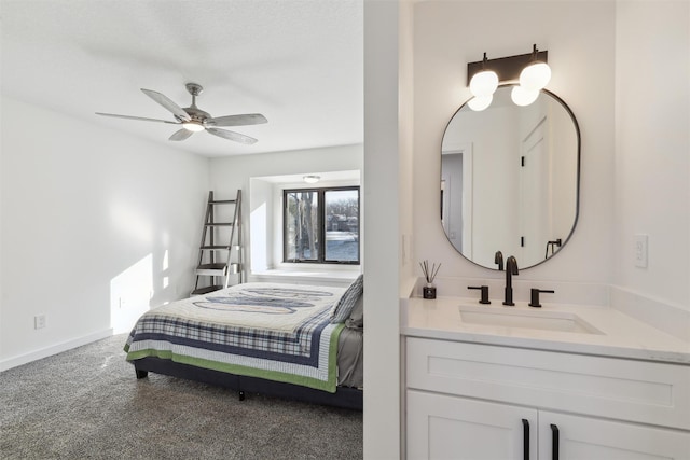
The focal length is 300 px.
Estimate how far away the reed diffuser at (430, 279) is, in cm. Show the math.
Endpoints: (428, 261), (422, 297)
Actual size ≈ 20.2 cm
Size in pixels = √((428 − 422)² + (297 − 261)²) = 36 px
Depth = focal length × actual size / size in pixels = 300 × 20.2 / 36 = 168.3 cm
